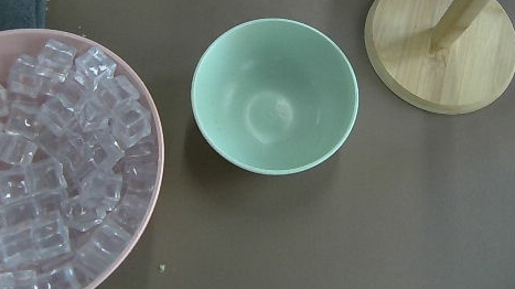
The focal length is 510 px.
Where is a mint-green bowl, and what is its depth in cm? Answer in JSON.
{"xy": [274, 85], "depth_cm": 45.8}
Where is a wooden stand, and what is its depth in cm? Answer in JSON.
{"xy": [438, 33], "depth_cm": 47.7}
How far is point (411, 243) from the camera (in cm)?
43.0
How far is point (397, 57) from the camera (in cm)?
48.3
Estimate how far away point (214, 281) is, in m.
0.405
